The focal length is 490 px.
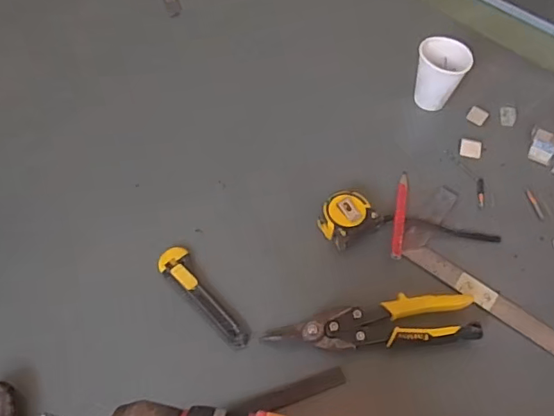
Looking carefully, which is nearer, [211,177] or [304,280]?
[304,280]

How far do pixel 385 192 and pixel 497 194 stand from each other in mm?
161

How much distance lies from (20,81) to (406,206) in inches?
30.42

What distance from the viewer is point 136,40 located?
1.085m

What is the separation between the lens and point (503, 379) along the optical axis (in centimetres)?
51.9

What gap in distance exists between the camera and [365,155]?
0.698 m

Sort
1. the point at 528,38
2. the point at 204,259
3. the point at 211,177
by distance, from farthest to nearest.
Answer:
1. the point at 528,38
2. the point at 211,177
3. the point at 204,259

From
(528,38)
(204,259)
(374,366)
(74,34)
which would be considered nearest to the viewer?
(374,366)

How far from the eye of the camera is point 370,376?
1.753ft

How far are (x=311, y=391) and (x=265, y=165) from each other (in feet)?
1.008

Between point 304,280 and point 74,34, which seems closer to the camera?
point 304,280

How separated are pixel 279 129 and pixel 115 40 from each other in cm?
48.7

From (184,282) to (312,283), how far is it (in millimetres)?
148

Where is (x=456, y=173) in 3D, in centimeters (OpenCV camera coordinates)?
(25.6, -5.0, 68.7)

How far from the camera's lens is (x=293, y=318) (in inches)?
21.92

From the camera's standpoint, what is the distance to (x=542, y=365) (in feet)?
1.752

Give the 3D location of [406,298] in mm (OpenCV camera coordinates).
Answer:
(147, 103, 553)

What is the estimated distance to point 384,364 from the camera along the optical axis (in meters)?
0.537

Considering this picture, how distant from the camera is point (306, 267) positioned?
1.954 feet

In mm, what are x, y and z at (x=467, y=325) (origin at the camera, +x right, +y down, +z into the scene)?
(213, 132, 542)

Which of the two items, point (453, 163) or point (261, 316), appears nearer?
point (261, 316)

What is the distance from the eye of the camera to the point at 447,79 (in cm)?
71.5

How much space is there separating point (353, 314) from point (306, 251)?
0.336ft
